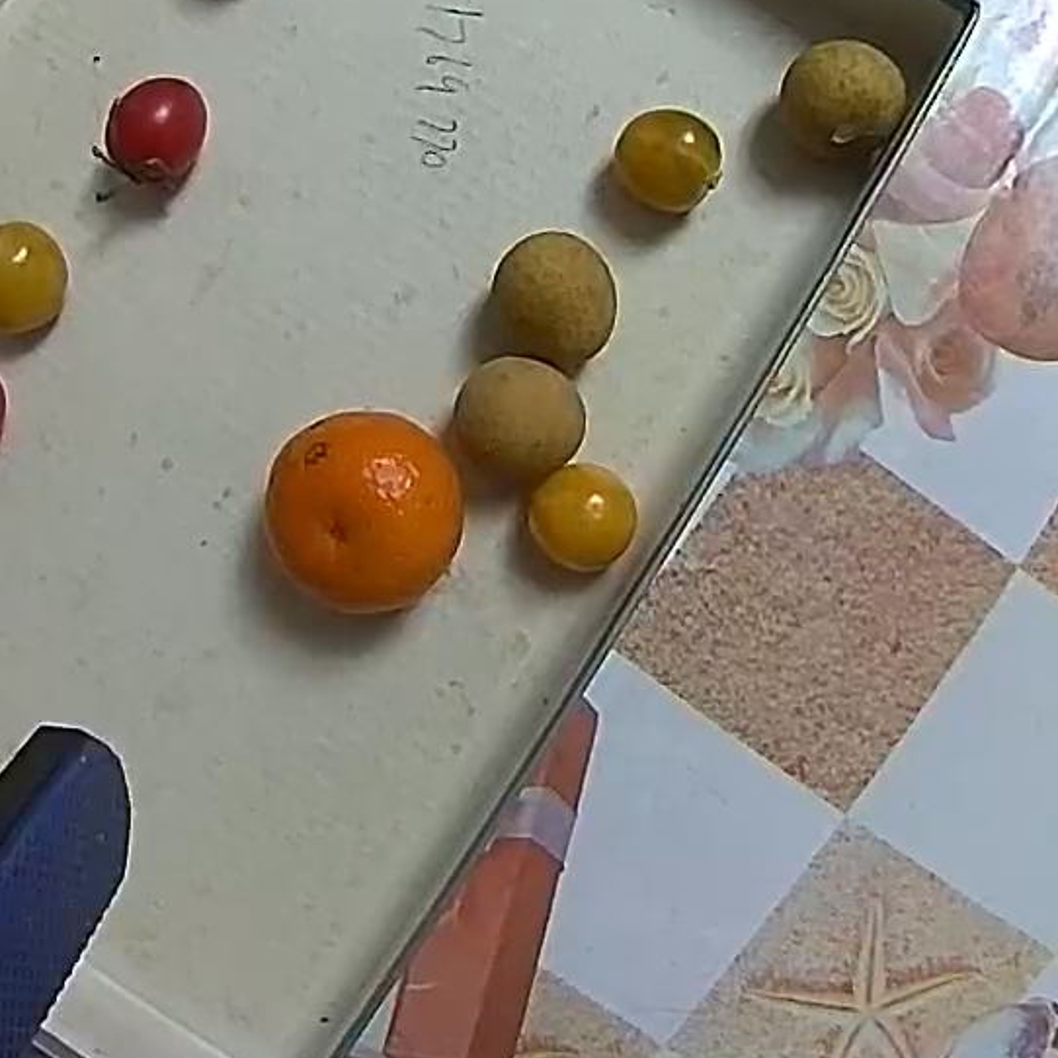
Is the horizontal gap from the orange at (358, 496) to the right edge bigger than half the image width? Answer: yes
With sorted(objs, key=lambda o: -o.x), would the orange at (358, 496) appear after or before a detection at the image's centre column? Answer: after
